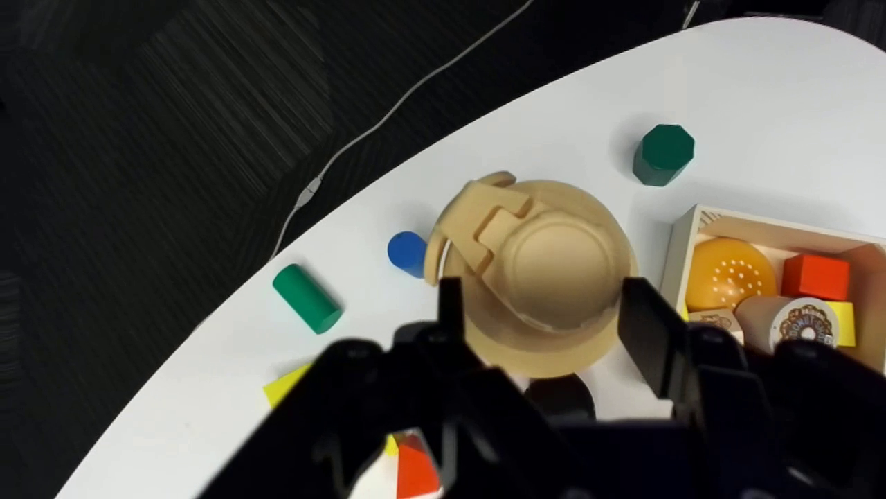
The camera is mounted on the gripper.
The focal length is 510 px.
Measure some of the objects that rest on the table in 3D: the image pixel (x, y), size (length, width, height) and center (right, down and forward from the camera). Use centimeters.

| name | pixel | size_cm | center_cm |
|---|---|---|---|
| dark green octagonal block | [664, 151] | [4.1, 3.6, 3.6] | [17.0, -7.2, 39.8] |

